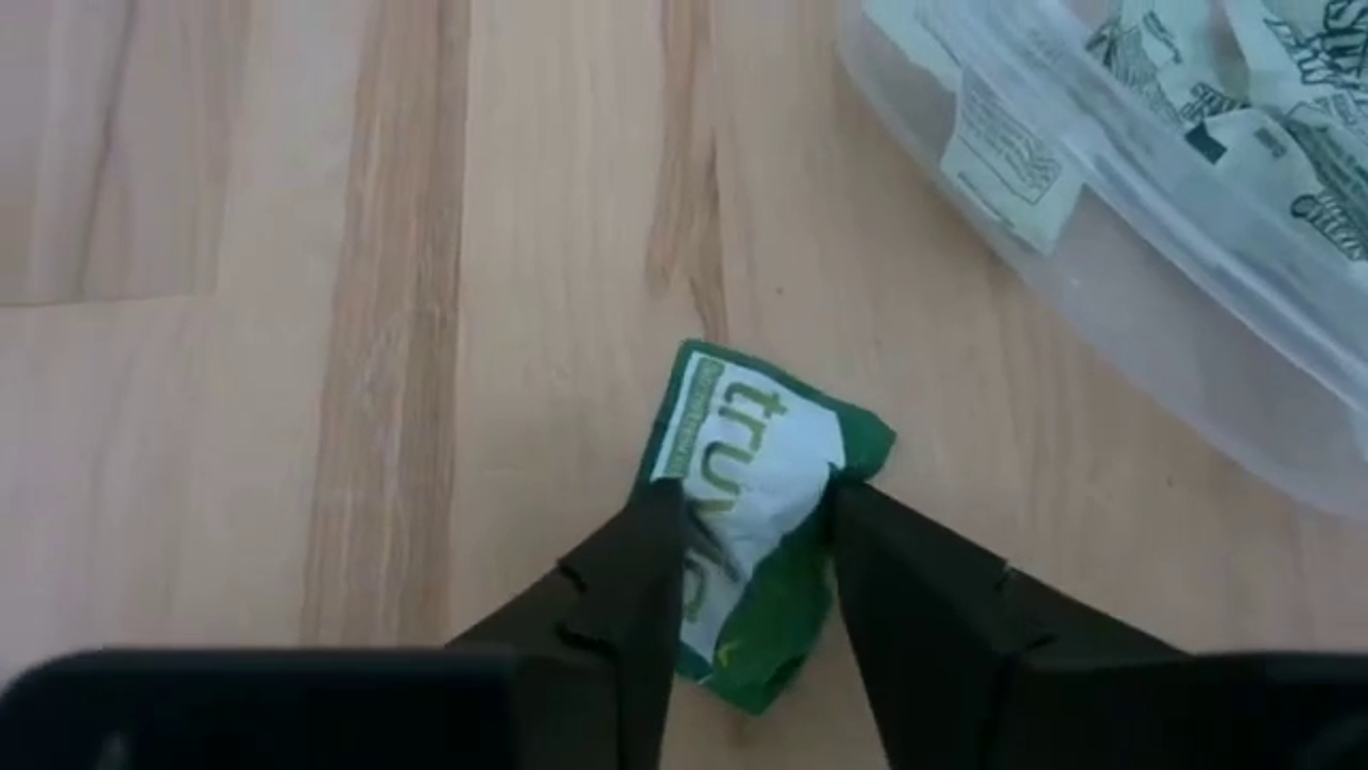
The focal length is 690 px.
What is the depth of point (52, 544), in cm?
11.1
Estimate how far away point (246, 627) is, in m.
0.107
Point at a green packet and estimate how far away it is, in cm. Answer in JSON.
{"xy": [757, 439], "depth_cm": 10.7}
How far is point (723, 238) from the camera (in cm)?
11.6
